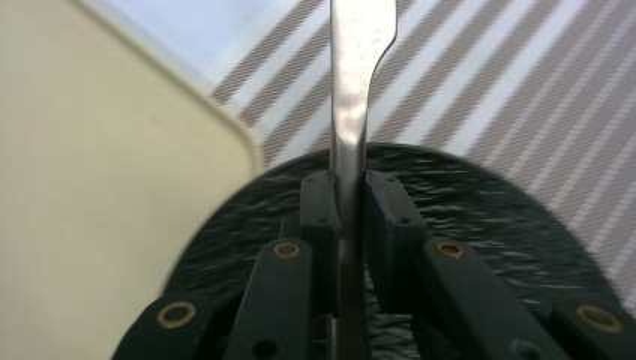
Q1. Depth of the dark round plate located at (x=467, y=225) from the viewer, in cm? Just the number.
A1. 15.0

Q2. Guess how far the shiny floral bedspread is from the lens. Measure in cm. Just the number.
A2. Not visible.

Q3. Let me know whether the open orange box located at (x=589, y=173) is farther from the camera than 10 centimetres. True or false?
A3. Not in this picture.

Q4. How far off is pixel (x=563, y=122) from pixel (x=200, y=209), in cm? Just the number.
A4. 20.2

Q5. Determine whether the table knife is positioned at a distance of less than 20 centimetres from the camera. True or false?
A5. True.

